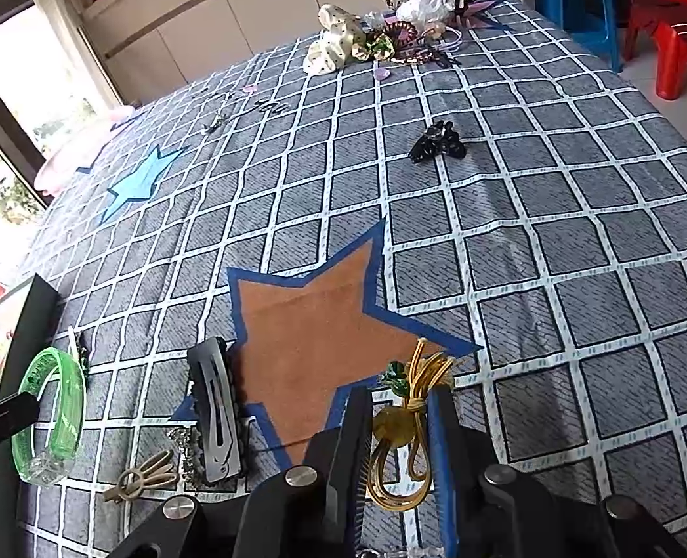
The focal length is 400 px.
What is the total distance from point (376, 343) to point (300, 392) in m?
0.044

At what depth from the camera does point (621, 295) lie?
159mm

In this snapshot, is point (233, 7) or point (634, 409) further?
point (233, 7)

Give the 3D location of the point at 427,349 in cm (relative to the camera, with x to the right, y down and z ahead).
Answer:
(3.8, 3.2, 18.0)

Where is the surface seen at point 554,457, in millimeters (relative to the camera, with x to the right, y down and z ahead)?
(81, 70, 131)

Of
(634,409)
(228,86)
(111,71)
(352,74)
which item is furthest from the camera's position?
(111,71)

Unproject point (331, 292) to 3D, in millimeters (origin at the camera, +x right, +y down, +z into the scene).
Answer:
(-7, 7, 219)

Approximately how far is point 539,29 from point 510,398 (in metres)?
0.428

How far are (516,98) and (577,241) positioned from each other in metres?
0.164

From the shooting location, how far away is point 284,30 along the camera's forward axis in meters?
1.249

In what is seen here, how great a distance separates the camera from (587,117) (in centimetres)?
24.7

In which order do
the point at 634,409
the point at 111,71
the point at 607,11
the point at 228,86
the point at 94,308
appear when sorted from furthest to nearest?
the point at 111,71 → the point at 607,11 → the point at 228,86 → the point at 94,308 → the point at 634,409

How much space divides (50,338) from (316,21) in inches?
52.88

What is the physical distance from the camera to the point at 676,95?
972 millimetres

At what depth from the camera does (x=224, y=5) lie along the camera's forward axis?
1.148 m

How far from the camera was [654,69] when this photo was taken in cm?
110.9

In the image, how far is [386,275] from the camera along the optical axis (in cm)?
21.3

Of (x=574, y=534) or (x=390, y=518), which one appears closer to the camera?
(x=574, y=534)

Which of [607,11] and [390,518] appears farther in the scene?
[607,11]

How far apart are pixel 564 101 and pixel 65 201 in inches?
25.66

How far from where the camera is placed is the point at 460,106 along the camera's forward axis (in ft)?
0.959

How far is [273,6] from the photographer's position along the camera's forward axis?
117.3 cm

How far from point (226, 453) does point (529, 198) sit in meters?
0.214
